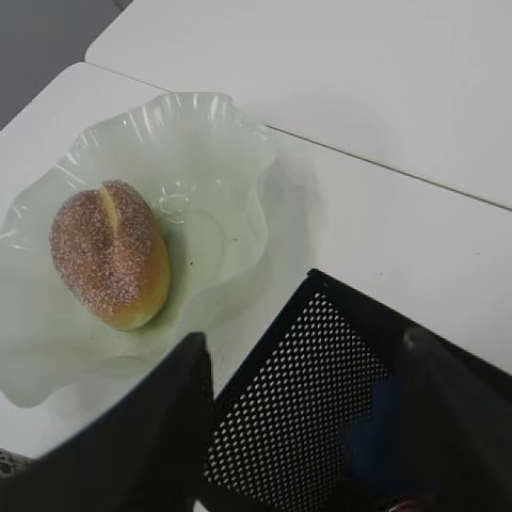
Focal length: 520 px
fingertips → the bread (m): 0.216
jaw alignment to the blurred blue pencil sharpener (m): right: 0.034, down: 0.082
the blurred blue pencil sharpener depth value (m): 0.208
